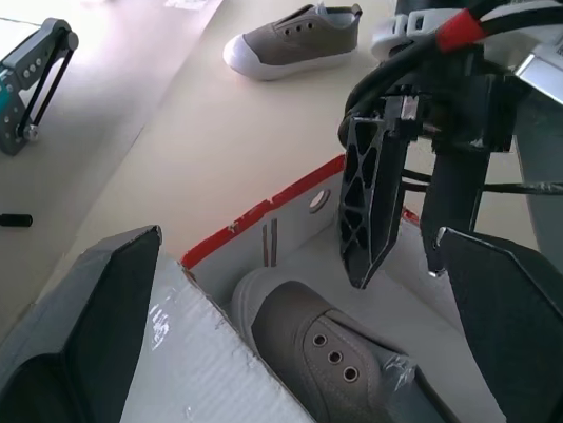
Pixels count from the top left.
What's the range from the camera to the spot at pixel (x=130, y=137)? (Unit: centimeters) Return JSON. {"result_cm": 40.0}
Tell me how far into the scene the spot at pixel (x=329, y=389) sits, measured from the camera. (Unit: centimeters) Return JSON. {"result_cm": 21.2}
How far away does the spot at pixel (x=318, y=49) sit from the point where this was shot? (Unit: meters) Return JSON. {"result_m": 0.459}
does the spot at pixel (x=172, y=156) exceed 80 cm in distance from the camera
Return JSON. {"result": false}
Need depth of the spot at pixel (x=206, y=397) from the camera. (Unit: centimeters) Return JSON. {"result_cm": 20.0}
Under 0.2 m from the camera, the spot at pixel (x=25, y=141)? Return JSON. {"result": false}
